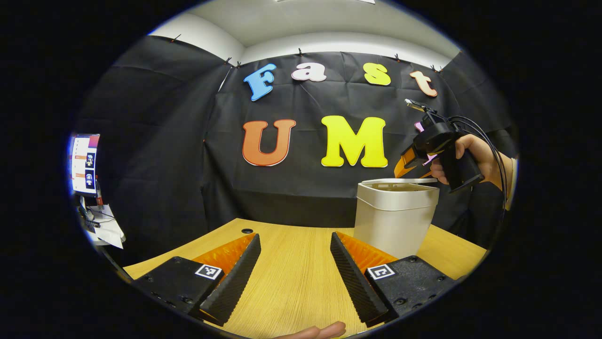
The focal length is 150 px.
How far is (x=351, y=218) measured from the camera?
2.375 ft

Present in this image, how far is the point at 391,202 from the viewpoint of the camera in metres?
0.264

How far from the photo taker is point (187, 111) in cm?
71.2

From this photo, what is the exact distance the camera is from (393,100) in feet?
2.312

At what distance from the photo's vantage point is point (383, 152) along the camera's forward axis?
0.717 m

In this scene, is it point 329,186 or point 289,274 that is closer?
point 289,274

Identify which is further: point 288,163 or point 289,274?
point 288,163

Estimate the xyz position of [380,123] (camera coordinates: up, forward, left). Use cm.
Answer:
(32.3, 72.5, -45.3)

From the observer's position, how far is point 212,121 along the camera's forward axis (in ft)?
2.954

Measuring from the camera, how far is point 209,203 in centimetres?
86.6

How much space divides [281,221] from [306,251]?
35.4 centimetres

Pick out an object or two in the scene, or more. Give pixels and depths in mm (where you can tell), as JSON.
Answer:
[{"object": "lid", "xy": [400, 181]}, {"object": "pale bin", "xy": [392, 221], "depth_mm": 264}, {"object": "lit screen", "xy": [84, 157]}, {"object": "wooden table", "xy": [291, 278], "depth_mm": 304}]

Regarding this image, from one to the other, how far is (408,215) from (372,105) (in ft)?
2.517

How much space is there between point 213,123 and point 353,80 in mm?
1016

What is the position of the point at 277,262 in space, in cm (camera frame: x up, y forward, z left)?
(-30.4, 37.6, 6.9)

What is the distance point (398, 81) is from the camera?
2.241 feet

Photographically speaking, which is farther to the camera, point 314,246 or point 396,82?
point 396,82

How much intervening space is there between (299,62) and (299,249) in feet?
4.410
